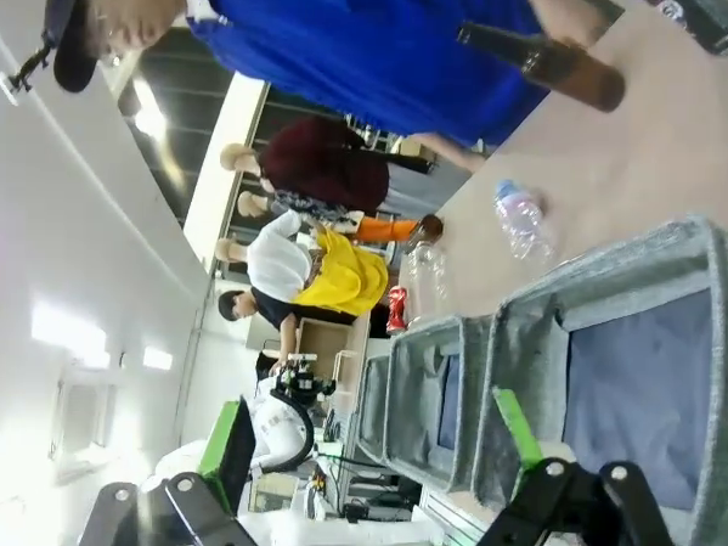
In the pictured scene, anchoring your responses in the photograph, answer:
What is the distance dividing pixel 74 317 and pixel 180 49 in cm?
415.1

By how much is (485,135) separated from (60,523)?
128.96 inches

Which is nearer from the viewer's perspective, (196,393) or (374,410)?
(374,410)

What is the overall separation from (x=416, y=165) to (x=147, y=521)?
2304 millimetres

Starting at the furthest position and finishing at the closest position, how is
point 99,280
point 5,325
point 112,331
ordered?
point 112,331, point 99,280, point 5,325

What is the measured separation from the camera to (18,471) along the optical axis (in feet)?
5.724

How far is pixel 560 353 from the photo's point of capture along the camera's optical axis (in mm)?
434

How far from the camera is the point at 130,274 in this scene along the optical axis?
3.360 m

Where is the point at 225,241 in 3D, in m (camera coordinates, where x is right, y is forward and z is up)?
(-0.861, 2.651, 0.200)

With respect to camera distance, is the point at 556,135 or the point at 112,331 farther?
the point at 112,331

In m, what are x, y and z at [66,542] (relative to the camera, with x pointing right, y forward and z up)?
(-2.087, 2.158, -1.873)

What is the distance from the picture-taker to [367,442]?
0.985 metres

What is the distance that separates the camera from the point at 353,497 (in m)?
2.217

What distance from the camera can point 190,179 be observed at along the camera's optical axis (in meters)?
5.617

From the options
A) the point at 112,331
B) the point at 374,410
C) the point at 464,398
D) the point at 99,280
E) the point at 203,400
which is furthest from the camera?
the point at 203,400

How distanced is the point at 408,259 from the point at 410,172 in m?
1.246

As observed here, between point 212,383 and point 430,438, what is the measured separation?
504.8cm

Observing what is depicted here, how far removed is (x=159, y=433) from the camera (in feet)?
14.231

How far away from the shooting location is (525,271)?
0.572 metres

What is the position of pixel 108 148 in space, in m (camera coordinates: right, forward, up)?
(-1.750, 2.609, 0.869)

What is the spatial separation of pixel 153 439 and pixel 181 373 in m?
1.109

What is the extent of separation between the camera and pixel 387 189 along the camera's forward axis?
2.306 meters

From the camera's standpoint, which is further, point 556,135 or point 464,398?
point 556,135
